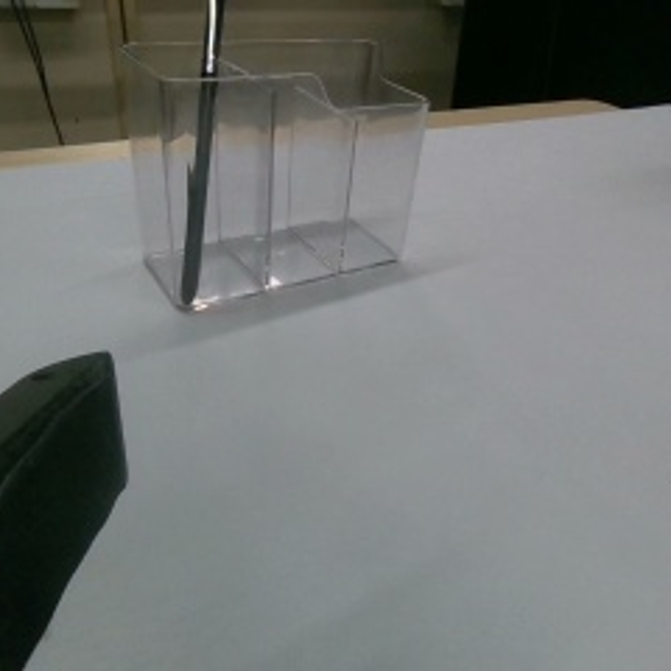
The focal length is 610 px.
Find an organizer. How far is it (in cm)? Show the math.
Position in the image: (306, 183)
Endpoints: (136, 178), (415, 169)
Apparent size = sqrt((415 - 136)^2 + (178 - 169)^2) = 279 px
Actual size: about 13.1 cm
Depth = focal length * actual size / apparent size = 610 * 13.1 / 279 = 28.6 cm
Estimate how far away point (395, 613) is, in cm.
16.8
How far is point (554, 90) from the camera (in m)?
1.49
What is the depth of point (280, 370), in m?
0.25
